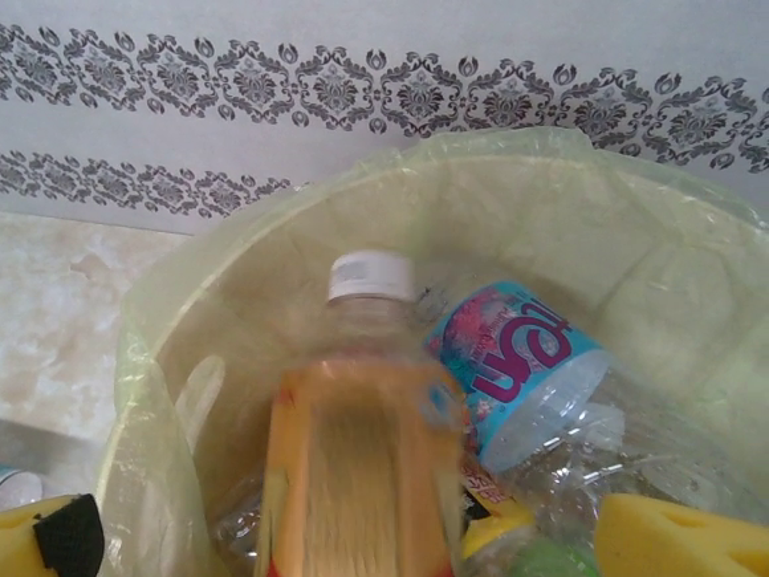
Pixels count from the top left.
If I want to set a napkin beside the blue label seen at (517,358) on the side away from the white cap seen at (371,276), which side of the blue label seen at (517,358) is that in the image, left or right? right
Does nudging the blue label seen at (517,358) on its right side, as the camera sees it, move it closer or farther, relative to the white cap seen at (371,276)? closer
